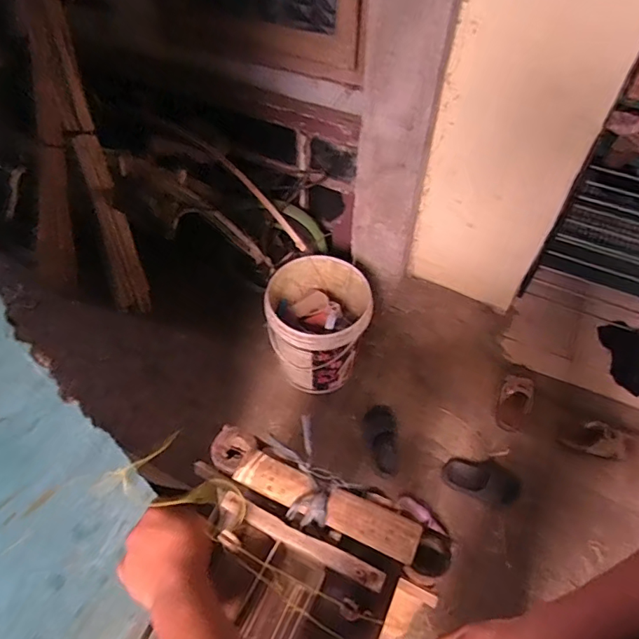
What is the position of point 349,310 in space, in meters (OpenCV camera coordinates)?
(0.102, -0.032, 1.644)

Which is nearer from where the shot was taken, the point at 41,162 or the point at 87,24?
the point at 87,24

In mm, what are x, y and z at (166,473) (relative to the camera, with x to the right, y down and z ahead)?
(-458, 462, 1469)

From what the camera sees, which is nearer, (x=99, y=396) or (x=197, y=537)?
(x=197, y=537)

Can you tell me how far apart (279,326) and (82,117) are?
2.901 feet

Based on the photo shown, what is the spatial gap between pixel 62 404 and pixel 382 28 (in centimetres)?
98.7

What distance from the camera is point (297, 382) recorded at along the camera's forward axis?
163.6 cm

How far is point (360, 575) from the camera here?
487mm

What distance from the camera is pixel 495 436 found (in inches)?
61.41

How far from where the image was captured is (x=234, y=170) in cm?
149.4

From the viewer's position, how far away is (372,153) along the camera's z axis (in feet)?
4.314

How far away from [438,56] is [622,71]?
49.4 cm

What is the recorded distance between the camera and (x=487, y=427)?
62.19 inches

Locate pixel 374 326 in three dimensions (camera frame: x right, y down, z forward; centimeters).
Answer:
(20.1, 2.7, 179.9)

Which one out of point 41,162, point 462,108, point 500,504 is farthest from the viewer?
point 41,162

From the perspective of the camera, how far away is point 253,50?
4.629 ft

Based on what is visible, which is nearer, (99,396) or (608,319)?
(99,396)

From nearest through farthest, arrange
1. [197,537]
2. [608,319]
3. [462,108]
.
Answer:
1. [197,537]
2. [462,108]
3. [608,319]

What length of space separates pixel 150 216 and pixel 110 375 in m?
0.558

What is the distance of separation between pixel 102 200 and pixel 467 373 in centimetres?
138.1

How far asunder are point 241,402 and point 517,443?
2.887 feet

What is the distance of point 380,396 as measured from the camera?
66.46 inches

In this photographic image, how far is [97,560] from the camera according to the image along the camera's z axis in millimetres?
810
